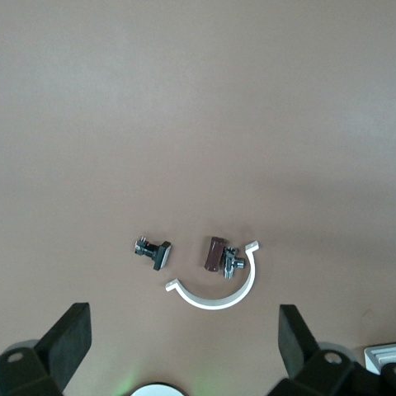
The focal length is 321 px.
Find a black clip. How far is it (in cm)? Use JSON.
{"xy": [155, 250], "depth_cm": 61.7}
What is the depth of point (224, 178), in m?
0.591
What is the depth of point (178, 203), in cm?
60.5
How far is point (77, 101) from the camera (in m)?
0.569
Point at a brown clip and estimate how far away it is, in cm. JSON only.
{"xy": [215, 254], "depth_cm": 60.2}
